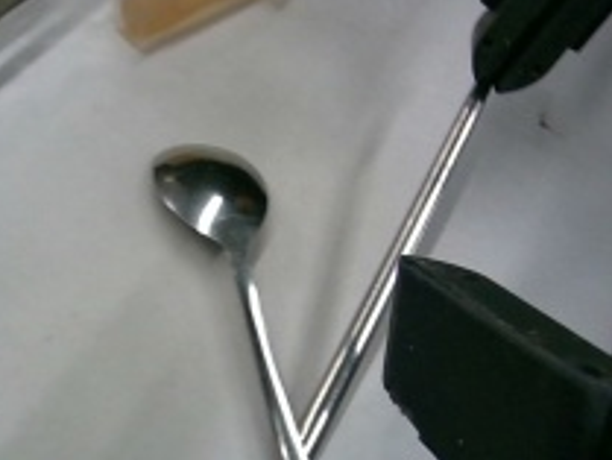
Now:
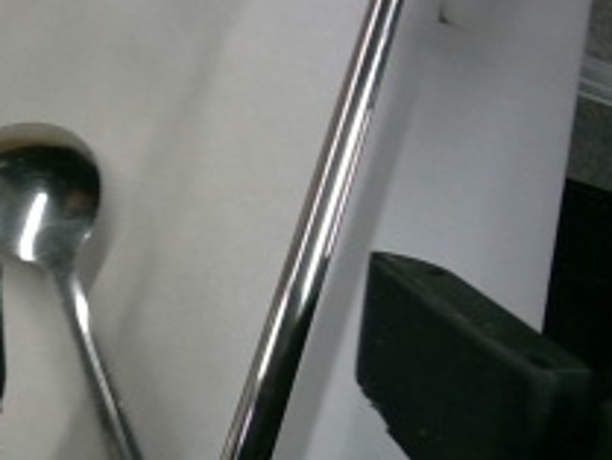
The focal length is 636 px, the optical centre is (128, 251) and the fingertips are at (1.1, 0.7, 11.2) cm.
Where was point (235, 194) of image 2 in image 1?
[367, 226]
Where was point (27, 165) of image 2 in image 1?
[209, 173]
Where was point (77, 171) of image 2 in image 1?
[246, 183]
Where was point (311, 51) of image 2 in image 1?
[432, 129]
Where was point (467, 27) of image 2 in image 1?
[562, 133]
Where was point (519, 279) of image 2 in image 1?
[592, 324]
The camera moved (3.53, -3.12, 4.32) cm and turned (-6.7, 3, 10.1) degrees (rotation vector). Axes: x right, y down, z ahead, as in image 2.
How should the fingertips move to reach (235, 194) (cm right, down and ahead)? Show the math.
Match in image 1: (367, 226)
Lens distortion: small
With the camera's turn undone = (367, 226) rotated by (6.7, -3, -10.1) degrees = (319, 114)
Disparity in x = 319 − 235 = 84 px
Pixels from centre = 319 − 128 = 191 px
Depth = (focal length × move right − pixels from centre × move ahead) ÷ disparity = (636 × 3.53 − 191 × 4.32) ÷ 84 = (2245.08 − 825.12) ÷ 84 = 1419.96 ÷ 84 = 16.9 cm
Right of the camera = (x − centre x) × depth ÷ focal length = (235 − 128) × 16.9 ÷ 636 = 2.8 cm
Down from the camera = (y − centre y) × depth ÷ focal length = (194 − 251) × 16.9 ÷ 636 = -1.5 cm
Offset = (right, down, depth) − fingertips = (2.8, -1.5, 16.9) − (1.1, 0.7, 11.2) = (1.7, -2.2, 5.7) cm
Between the fingers? no
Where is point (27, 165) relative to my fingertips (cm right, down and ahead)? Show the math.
Match in image 1: (209, 173)
Lens distortion: small
With the camera's turn undone = (209, 173) rotated by (6.7, -3, -10.1) degrees = (155, 87)
Disparity in x = 155 − 27 = 128 px
Pixels from centre = 155 − 128 = 27 px
Depth = (focal length × move right − pixels from centre × move ahead) ÷ disparity = (636 × 3.53 − 27 × 4.32) ÷ 128 = (2245.08 − 116.64) ÷ 128 = 2128.44 ÷ 128 = 16.6 cm
Right of the camera = (x − centre x) × depth ÷ focal length = (27 − 128) × 16.6 ÷ 636 = -2.6 cm
Down from the camera = (y − centre y) × depth ÷ focal length = (165 − 251) × 16.6 ÷ 636 = -2.2 cm
Offset = (right, down, depth) − fingertips = (-2.6, -2.2, 16.6) − (1.1, 0.7, 11.2) = (-3.7, -2.9, 5.4) cm
Between the fingers? no
